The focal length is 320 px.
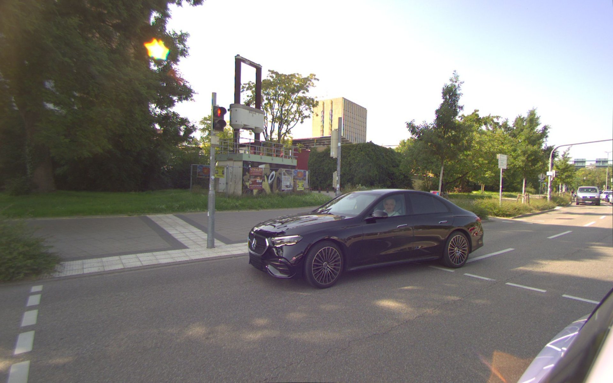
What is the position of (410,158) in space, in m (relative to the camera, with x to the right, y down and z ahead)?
(10.88, -2.87, 32.03)

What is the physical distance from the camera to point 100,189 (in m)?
20.4

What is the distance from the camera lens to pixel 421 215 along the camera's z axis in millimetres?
5671

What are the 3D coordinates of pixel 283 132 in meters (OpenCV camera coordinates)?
(-2.66, -7.62, 45.45)

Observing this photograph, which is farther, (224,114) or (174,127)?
(174,127)

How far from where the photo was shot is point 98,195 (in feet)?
53.8

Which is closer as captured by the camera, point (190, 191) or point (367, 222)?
point (367, 222)

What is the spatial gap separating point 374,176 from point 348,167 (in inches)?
134

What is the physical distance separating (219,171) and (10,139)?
47.2 feet

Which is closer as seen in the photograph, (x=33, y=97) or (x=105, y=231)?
(x=105, y=231)

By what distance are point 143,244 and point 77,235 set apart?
1.91m

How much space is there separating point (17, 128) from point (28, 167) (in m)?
5.06

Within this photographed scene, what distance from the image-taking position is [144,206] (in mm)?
12724

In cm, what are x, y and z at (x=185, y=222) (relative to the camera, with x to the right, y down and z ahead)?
(-378, 110, 1029)

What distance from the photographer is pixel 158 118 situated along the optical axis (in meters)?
15.3

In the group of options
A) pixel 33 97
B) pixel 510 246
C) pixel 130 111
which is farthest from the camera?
pixel 130 111

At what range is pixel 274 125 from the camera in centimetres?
4656

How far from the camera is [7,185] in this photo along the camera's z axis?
13.7 metres

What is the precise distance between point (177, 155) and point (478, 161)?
89.5 ft

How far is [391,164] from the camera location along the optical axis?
4138 centimetres

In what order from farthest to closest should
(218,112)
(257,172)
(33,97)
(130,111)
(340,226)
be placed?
1. (257,172)
2. (130,111)
3. (33,97)
4. (218,112)
5. (340,226)

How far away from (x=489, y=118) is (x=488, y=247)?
47.2 meters

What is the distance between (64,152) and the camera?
11123mm
